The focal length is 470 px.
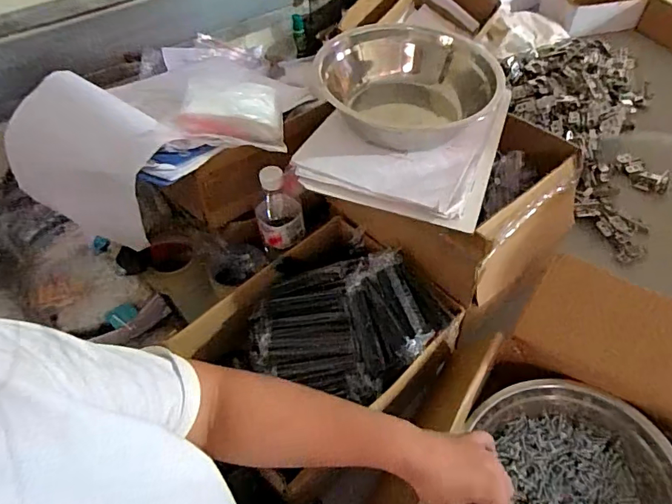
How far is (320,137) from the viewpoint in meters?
0.641

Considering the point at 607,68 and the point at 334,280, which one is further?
the point at 607,68

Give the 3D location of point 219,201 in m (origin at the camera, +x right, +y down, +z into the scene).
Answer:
(-0.165, -0.072, 0.689)

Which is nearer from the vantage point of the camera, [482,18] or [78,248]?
[78,248]

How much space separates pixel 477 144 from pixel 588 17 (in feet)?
3.108

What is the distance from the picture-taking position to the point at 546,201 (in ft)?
2.099

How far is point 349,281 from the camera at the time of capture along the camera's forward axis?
64.7cm

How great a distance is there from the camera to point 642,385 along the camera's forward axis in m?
0.532

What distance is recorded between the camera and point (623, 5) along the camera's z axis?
4.016 ft

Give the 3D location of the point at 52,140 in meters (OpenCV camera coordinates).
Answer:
(-0.356, -0.142, 0.631)

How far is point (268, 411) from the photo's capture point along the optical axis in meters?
0.431

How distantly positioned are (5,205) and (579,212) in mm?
998

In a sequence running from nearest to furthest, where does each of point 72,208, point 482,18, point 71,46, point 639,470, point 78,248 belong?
point 639,470 < point 72,208 < point 71,46 < point 78,248 < point 482,18

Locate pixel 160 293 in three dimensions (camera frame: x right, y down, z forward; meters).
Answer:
(-0.290, 0.069, 0.814)

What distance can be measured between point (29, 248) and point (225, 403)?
1.882ft

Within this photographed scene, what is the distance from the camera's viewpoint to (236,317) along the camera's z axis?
664mm

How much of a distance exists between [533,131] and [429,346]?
14.19 inches

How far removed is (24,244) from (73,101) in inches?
12.46

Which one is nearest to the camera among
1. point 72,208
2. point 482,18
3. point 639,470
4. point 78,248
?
point 639,470

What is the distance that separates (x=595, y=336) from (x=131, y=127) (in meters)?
0.623

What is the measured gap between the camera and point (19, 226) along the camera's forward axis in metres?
0.820

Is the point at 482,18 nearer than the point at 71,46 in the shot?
No

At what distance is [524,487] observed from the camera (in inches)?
21.38
